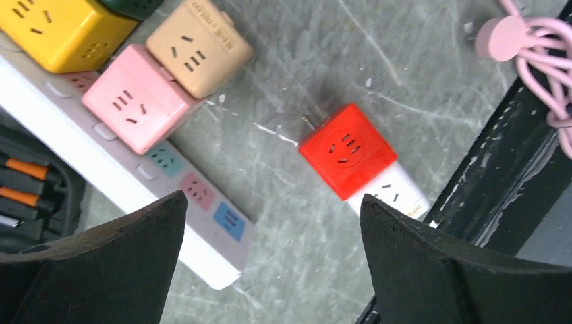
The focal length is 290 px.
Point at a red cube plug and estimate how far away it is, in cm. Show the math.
Location: (346, 150)
Edges: (323, 123), (370, 180)
Size in pixels = √((370 − 323)² + (180 − 123)²) = 74 px
Actual size ≈ 6.0 cm
Depth = focal length × actual size / size in pixels = 290 × 6.0 / 74 = 23.5 cm
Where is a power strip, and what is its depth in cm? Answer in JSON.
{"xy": [133, 178], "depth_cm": 21.6}
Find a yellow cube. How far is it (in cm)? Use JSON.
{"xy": [70, 34], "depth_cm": 19.9}
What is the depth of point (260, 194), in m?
0.308
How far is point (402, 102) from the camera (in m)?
0.291
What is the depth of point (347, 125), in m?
0.232
